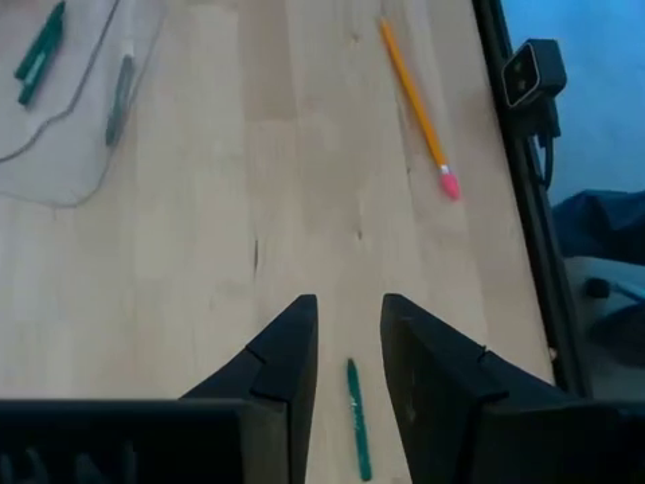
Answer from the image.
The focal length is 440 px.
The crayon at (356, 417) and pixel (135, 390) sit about 0.169 meters from each other.
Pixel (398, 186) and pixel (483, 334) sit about 0.143 meters from each other.
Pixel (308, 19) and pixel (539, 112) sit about 0.232 meters from each other.
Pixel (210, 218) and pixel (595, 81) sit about 1.410 meters from each other.
